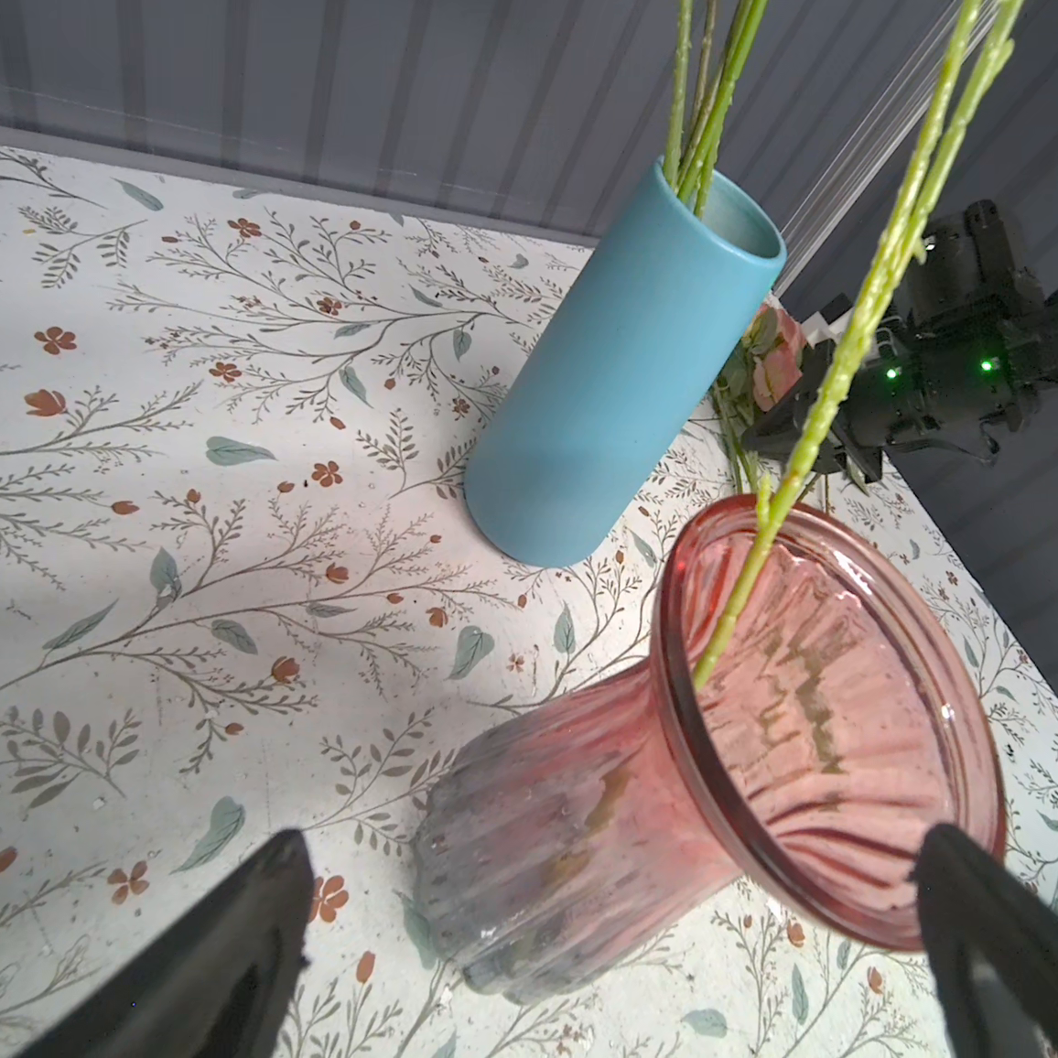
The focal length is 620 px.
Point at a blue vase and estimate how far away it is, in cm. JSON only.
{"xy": [677, 277], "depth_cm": 25.2}
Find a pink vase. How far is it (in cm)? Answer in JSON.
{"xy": [872, 724], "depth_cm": 17.4}
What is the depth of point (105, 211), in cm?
37.3
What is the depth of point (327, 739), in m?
0.281
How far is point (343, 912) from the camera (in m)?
0.251
